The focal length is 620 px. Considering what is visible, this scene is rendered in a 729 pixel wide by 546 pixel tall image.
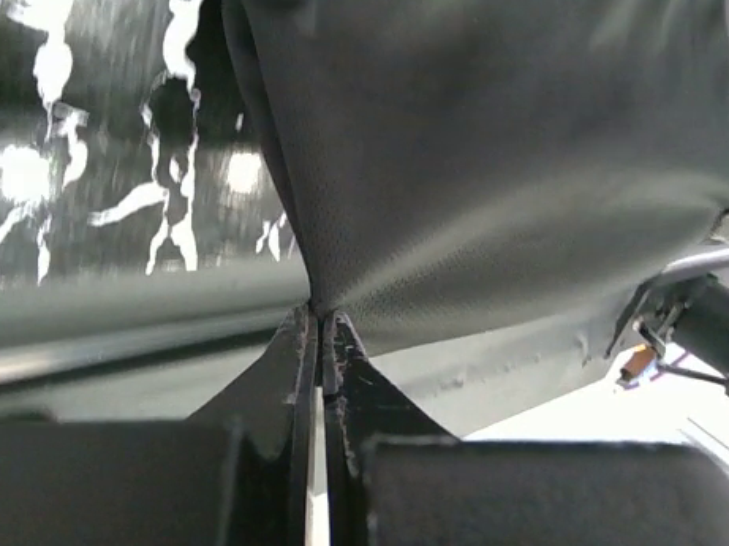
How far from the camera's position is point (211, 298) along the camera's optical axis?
0.731 feet

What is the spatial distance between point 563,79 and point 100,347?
208 millimetres

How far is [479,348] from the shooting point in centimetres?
37.0

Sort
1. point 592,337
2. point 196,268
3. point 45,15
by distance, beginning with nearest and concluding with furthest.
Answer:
point 45,15 → point 196,268 → point 592,337

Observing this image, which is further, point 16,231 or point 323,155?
point 323,155

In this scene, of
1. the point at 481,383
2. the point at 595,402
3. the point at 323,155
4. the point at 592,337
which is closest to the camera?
the point at 323,155

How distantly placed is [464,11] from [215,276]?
0.127m

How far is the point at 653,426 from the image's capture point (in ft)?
2.548

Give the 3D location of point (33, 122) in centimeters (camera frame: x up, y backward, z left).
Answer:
(3.8, -15.0, 8.4)

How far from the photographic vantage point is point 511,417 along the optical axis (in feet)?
1.518

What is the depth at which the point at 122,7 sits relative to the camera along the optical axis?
0.147 meters

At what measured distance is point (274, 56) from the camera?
172 millimetres

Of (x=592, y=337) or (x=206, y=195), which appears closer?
(x=206, y=195)

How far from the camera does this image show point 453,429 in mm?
411

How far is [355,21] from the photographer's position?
0.185 metres

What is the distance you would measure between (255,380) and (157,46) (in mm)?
107

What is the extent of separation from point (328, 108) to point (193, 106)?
1.59 inches

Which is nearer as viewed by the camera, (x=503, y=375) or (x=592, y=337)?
(x=503, y=375)

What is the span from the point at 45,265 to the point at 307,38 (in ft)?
0.333

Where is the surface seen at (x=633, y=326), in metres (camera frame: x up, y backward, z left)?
(-0.043, -0.507, -0.214)

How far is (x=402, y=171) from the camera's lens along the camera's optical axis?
8.31 inches

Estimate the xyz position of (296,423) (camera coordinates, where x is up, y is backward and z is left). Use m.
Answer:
(-0.019, -0.078, 0.009)
